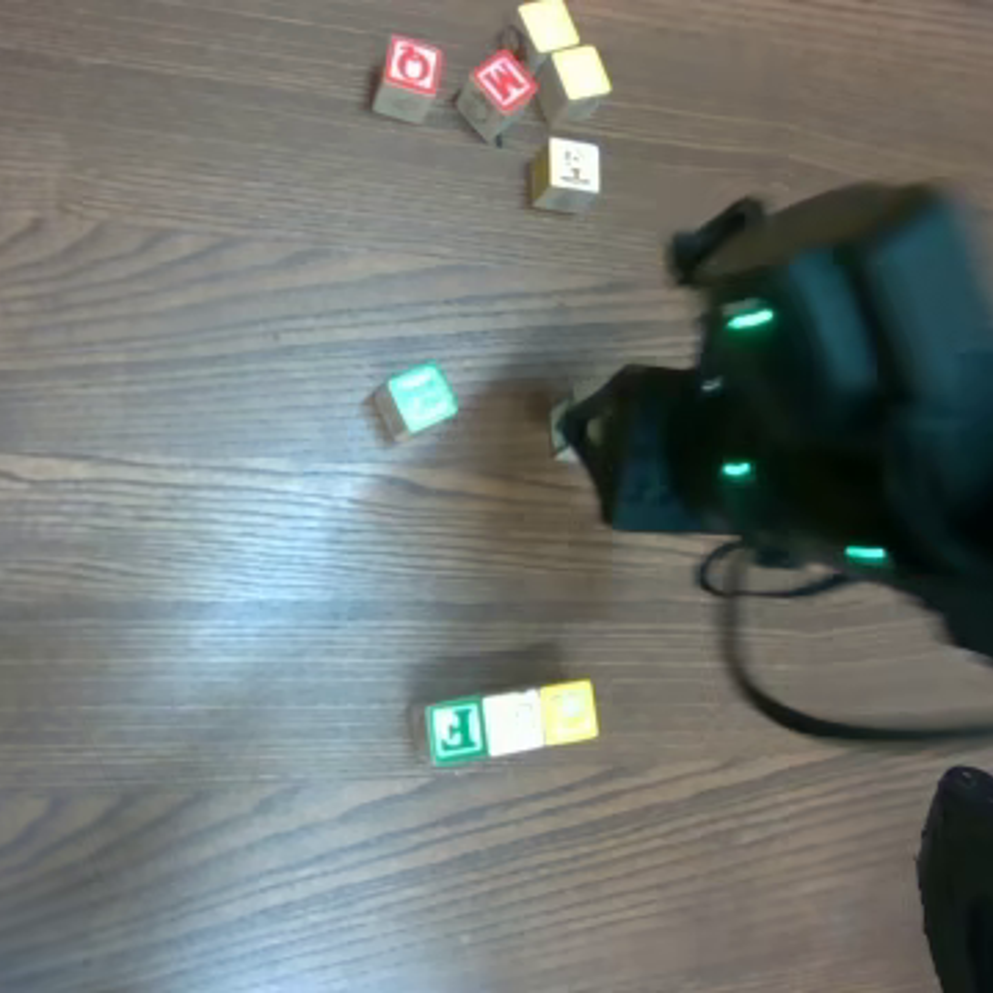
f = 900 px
* **fingers to the green block at x=450, y=718 forward along the tool axis:** 27.9 centimeters
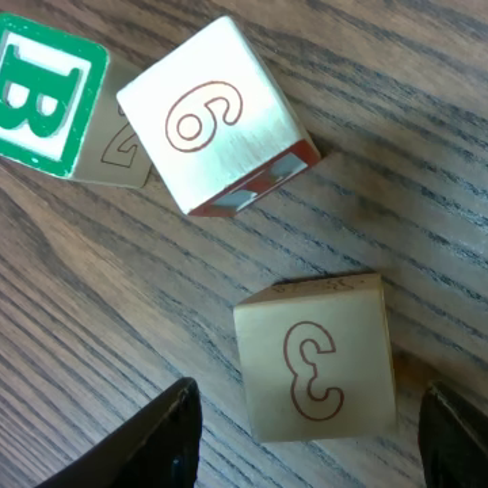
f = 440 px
* **fingers to the pale wooden block at x=225, y=141 forward along the tool axis:** 1.6 centimeters
